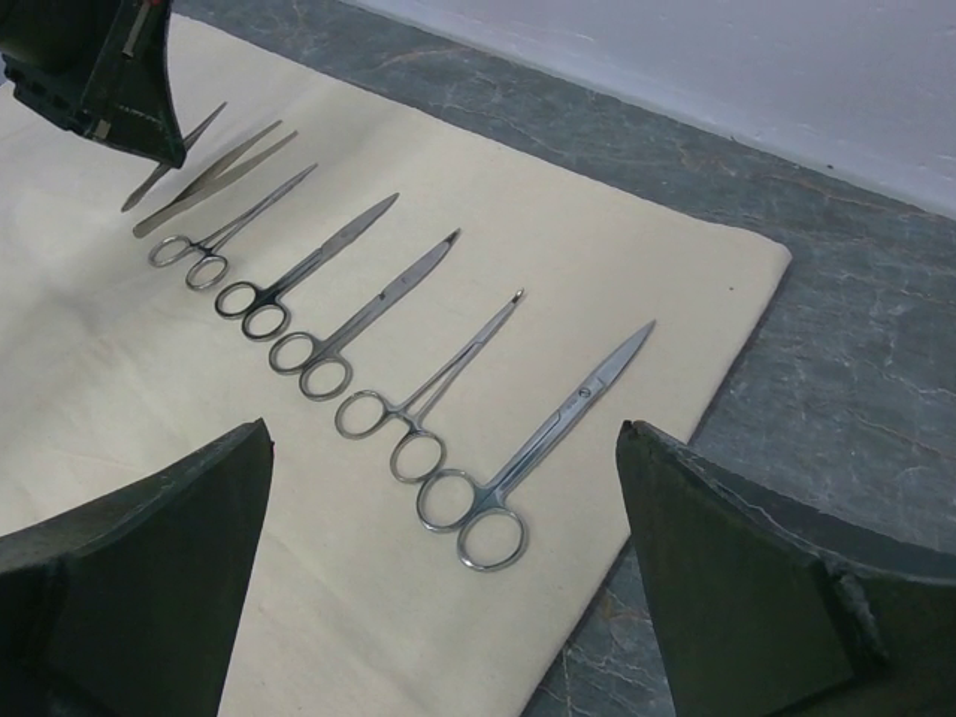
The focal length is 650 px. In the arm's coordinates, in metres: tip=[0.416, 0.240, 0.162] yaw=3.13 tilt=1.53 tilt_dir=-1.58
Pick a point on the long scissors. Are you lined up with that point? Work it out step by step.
Long scissors: at (265, 298)
Spot straight below the gripper: (467, 613)
Error right in the picture: about -0.116 m
Error up in the picture: about 0.180 m
Picture right, in the arm's axes = (cos(yaw), sin(yaw)) = (cos(3.13), sin(3.13)) = (-1.000, 0.012)
Picture up, in the arm's axes = (-sin(yaw), cos(yaw)) = (-0.012, -1.000)
Move = error right * picture right + error up * picture up = -0.116 * (-1.000, 0.012) + 0.180 * (-0.012, -1.000) = (0.114, -0.181) m
New position = tip + move = (0.416, 0.240) + (0.114, -0.181) = (0.530, 0.059) m
Length of the move = sqrt(0.114^2 + (-0.181)^2) = 0.214 m
Lined up (within 0.02 m)? 0.214 >= 0.02, so no
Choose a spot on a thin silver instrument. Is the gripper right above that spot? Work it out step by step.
Thin silver instrument: at (203, 247)
Spot straight below the gripper: (467, 613)
Error right in the picture: about -0.164 m
Error up in the picture: about 0.225 m
Picture right, in the arm's axes = (cos(yaw), sin(yaw)) = (cos(3.13), sin(3.13)) = (-1.000, 0.012)
Picture up, in the arm's axes = (-sin(yaw), cos(yaw)) = (-0.012, -1.000)
Move = error right * picture right + error up * picture up = -0.164 * (-1.000, 0.012) + 0.225 * (-0.012, -1.000) = (0.161, -0.227) m
New position = tip + move = (0.416, 0.240) + (0.161, -0.227) = (0.577, 0.013) m
Length of the move = sqrt(0.161^2 + (-0.227)^2) = 0.278 m
Lined up (within 0.02 m)? 0.278 >= 0.02, so no
